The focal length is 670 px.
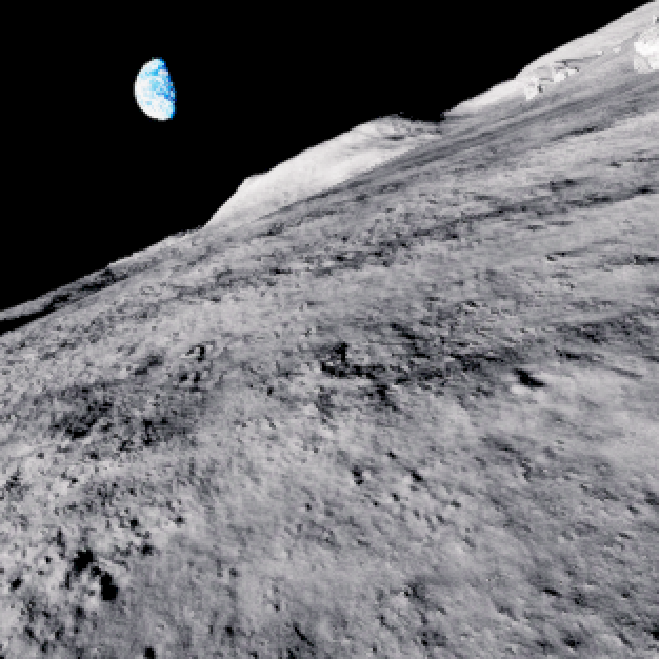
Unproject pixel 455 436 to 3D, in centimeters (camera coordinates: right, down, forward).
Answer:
(311, 250, 1660)

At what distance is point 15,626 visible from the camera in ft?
55.3

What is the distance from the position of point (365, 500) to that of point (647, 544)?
6.21m

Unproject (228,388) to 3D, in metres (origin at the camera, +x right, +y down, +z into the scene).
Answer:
(-3.69, 2.04, 26.23)

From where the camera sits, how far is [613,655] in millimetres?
9906

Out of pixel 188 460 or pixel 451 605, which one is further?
pixel 188 460

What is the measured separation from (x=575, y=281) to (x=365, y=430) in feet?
30.2

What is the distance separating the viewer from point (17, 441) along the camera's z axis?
107ft

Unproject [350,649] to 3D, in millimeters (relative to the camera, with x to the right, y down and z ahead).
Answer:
(413, 5200, 11998)

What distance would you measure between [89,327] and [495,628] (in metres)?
52.4

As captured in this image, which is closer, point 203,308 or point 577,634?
point 577,634

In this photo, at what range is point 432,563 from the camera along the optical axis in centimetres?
1304

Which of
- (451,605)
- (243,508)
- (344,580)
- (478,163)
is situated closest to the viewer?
(451,605)

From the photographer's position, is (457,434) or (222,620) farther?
(457,434)

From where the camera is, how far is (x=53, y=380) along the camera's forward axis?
43.3m

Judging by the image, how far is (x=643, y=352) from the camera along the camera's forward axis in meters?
16.6

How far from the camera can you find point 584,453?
1407 cm

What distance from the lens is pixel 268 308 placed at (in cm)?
3573

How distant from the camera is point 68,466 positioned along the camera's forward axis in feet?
84.1

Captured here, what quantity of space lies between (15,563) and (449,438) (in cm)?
1227

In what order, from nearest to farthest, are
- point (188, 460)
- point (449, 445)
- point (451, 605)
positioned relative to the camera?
point (451, 605) < point (449, 445) < point (188, 460)

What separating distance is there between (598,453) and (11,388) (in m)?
42.8

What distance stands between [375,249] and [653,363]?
23797mm
